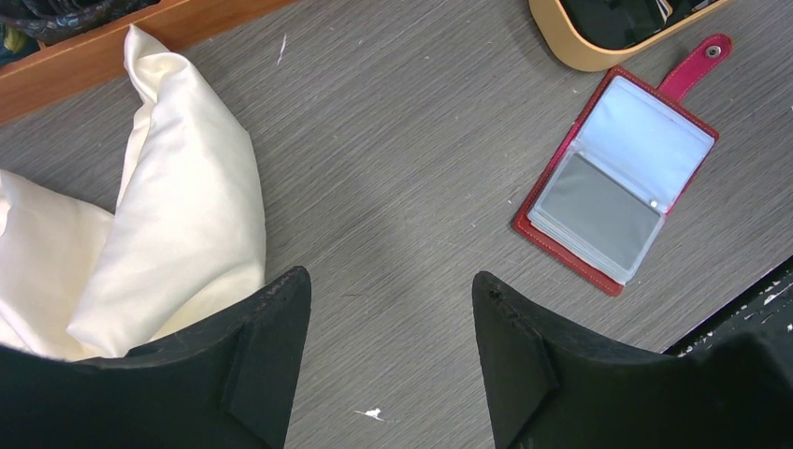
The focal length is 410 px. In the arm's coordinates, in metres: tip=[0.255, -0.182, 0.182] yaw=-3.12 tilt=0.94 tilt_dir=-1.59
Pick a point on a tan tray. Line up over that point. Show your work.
Tan tray: at (584, 56)
Spot straight below the gripper: (383, 263)
Error right in the picture ≈ 0.146 m
Error up in the picture ≈ 0.149 m
Picture right, in the arm's axes = (cos(yaw), sin(yaw)) = (cos(-3.12), sin(-3.12)) = (-1.000, -0.022)
Picture up, in the arm's axes = (-sin(yaw), cos(yaw)) = (0.022, -1.000)
Move = error right × picture right + error up × picture up = 0.146 × (-1.000, -0.022) + 0.149 × (0.022, -1.000) = (-0.143, -0.152) m
New position = tip + move = (0.255, -0.182) + (-0.143, -0.152) = (0.112, -0.334) m
Distance to move = √((-0.143)² + (-0.152)²) = 0.209 m
Lined up before moving (within 0.02 m)? 0.209 ≥ 0.02, so no
